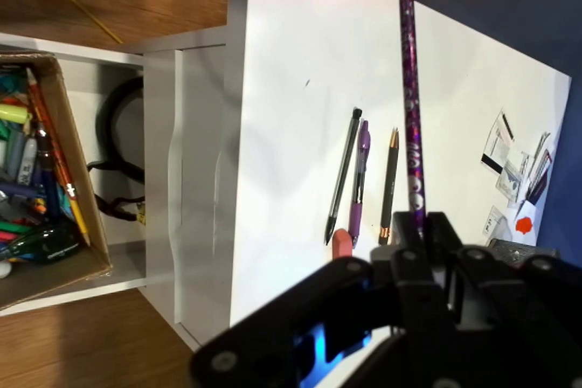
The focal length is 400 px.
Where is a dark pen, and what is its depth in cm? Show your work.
Location: (358, 111)
Opposite edges: (325, 244), (358, 108)
Apparent span = sqrt((358 - 325)^2 + (244 - 108)^2) = 140 px
Physical span ≈ 14.6 cm
Depth = focal length * physical span / apparent span = 400 * 14.6 / 140 = 41.7 cm
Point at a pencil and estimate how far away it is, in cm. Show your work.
Location: (34, 90)
Opposite edges: (26, 67), (87, 244)
Apparent span = sqrt((87 - 26)^2 + (244 - 67)^2) = 187 px
Physical span ≈ 20.4 cm
Depth = focal length * physical span / apparent span = 400 * 20.4 / 187 = 43.6 cm
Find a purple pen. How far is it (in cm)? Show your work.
Location: (365, 139)
Opposite edges: (352, 243), (366, 121)
Apparent span = sqrt((366 - 352)^2 + (243 - 121)^2) = 123 px
Physical span ≈ 13.6 cm
Depth = focal length * physical span / apparent span = 400 * 13.6 / 123 = 44.2 cm
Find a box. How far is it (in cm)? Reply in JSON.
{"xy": [34, 279], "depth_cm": 43.5}
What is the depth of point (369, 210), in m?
0.46
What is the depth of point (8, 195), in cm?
42.2
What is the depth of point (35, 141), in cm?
42.4
